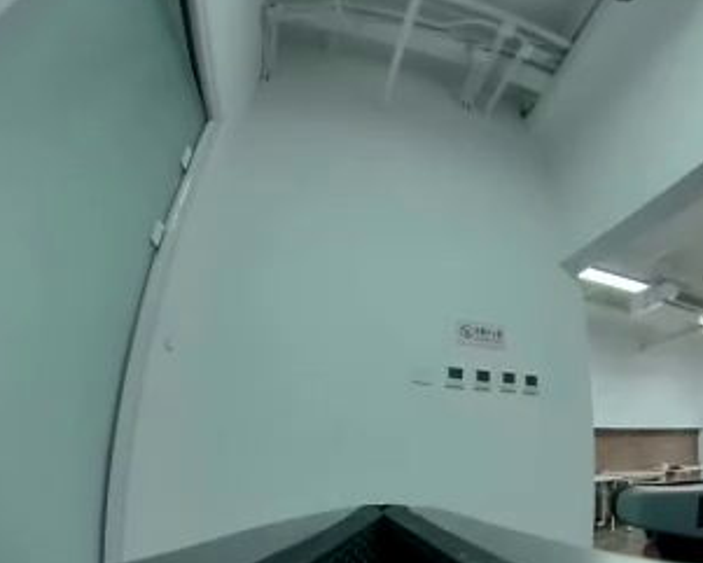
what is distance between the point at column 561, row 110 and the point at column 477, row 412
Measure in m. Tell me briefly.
Just about 1.89 m.
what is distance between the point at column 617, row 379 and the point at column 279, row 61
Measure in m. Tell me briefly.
Just about 5.08 m.
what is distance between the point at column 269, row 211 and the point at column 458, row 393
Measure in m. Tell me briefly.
Just about 1.14 m.
